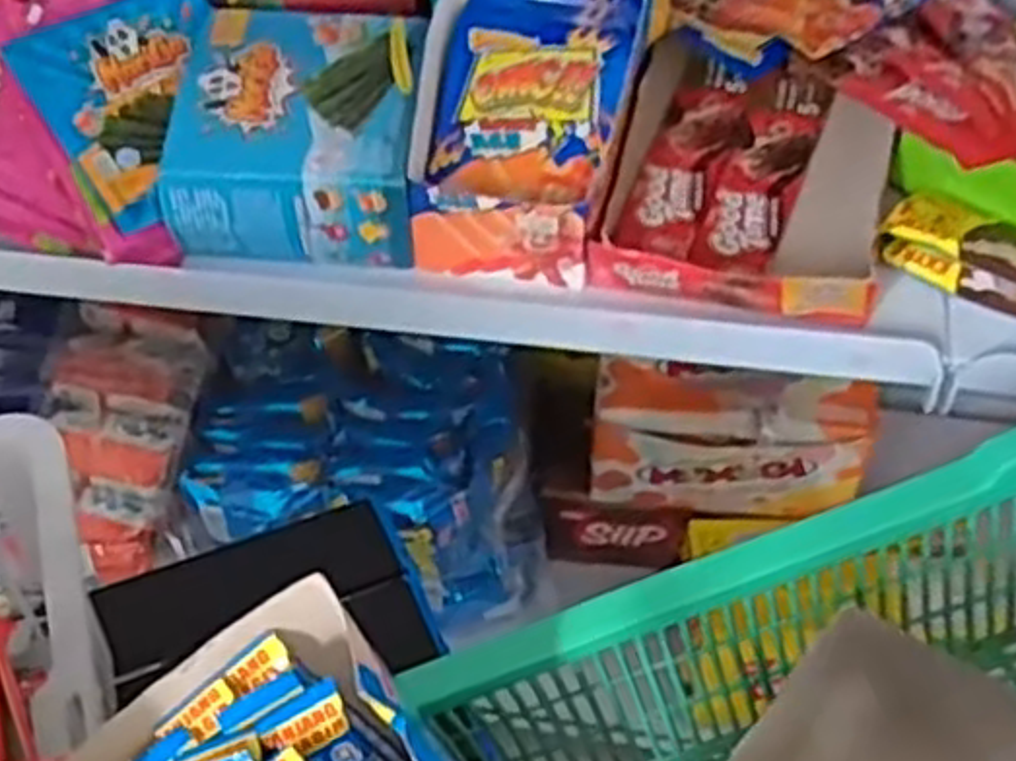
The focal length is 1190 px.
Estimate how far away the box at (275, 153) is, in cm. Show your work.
Endpoints: (165, 137), (410, 137)
Actual size ~ 13.3 cm
Apparent size = 410 - 165 = 245 px
Depth = focal length * actual size / apparent size = 1190 * 13.3 / 245 = 64.6 cm
